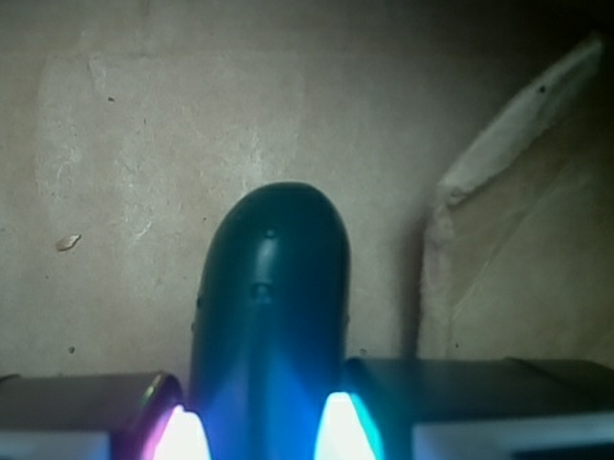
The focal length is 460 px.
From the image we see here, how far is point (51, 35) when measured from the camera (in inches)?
2.97

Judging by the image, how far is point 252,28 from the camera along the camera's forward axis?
81 mm

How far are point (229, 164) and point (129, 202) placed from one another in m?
0.02

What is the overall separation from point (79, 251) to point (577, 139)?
0.291 feet

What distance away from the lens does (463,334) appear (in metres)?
0.08

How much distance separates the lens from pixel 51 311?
0.07 metres

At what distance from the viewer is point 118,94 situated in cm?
7.7

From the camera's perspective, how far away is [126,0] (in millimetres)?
77

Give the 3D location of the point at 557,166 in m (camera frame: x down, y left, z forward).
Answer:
(-0.011, -0.043, 0.083)

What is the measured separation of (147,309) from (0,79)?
49 mm

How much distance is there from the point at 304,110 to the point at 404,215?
26 mm

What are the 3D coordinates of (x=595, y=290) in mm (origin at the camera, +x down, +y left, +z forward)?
(11, -51, 84)

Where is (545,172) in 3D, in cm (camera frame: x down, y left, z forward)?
(-1.0, -4.1, 8.3)

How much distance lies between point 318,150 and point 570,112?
0.04 m

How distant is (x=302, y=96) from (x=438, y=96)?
0.03 m

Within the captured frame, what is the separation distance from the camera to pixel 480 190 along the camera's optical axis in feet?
0.26

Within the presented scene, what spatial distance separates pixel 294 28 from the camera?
0.08 metres

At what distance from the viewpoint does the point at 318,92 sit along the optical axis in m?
0.08
